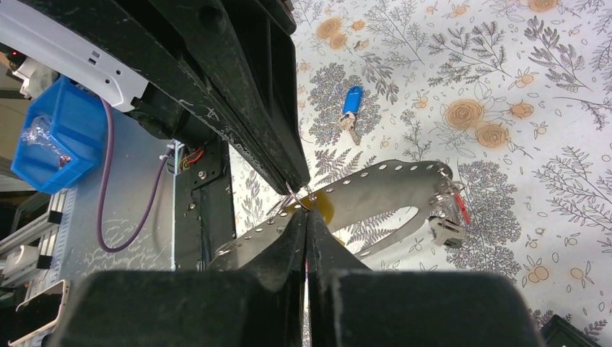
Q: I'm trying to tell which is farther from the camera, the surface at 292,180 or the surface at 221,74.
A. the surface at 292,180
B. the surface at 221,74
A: A. the surface at 292,180
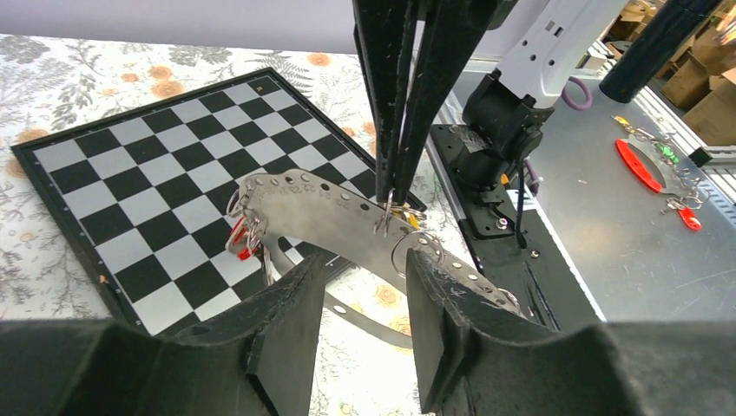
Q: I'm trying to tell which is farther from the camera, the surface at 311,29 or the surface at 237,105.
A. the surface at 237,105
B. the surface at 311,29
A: B. the surface at 311,29
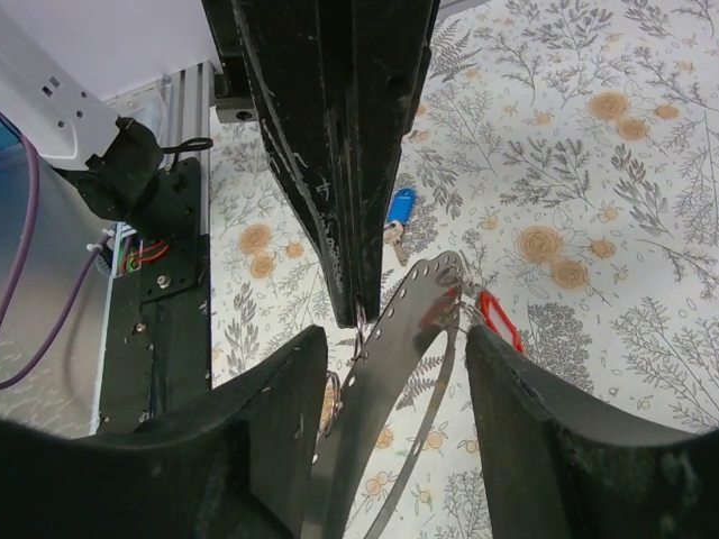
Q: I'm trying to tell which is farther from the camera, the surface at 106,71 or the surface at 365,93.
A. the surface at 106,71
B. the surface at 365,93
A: A. the surface at 106,71
